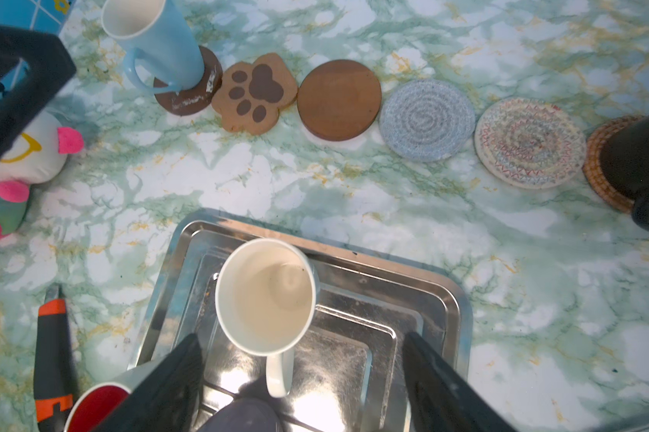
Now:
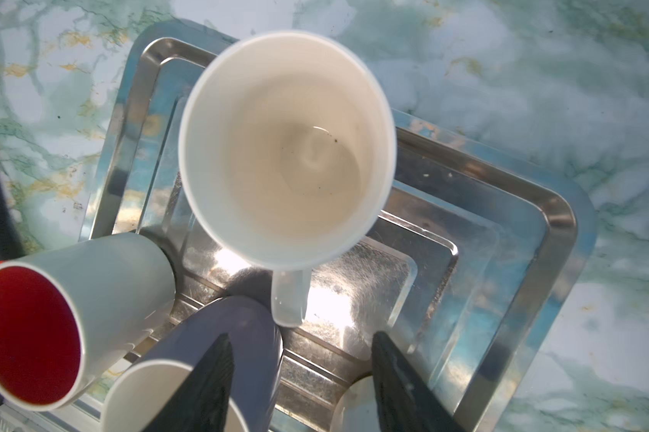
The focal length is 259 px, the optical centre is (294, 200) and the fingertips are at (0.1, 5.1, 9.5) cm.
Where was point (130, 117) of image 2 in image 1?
[172, 271]
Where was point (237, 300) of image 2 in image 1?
[246, 402]
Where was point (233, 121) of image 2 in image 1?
[238, 276]
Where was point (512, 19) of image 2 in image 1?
[389, 189]
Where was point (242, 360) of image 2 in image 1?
out of view
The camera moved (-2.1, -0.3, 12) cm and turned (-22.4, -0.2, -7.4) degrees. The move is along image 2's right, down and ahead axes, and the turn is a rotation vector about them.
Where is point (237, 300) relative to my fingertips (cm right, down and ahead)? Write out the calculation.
Match in image 1: (246, 402)
Lens distortion: small, but non-square pixels can throw off triangulation
Depth ≈ 20.3 cm
Right of the camera ≈ -4.4 cm
Down from the camera ≈ 7.4 cm
From the fingertips = (right, down, depth) - fingertips = (-4.4, 7.4, 20.3) - (0.1, 5.1, 9.5) = (-4.5, 2.3, 10.8) cm
Is that point where the fingertips would close? no
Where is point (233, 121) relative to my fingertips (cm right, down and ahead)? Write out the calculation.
Match in image 1: (238, 276)
Lens distortion: small, but non-square pixels can throw off triangulation
Depth ≈ 11.8 cm
Right of the camera ≈ -2.8 cm
Down from the camera ≈ -3.4 cm
From the fingertips = (right, down, depth) - fingertips = (-2.8, -3.4, 11.8) - (0.1, 5.1, 9.5) = (-2.9, -8.5, 2.3) cm
Is that point where the fingertips would close? no
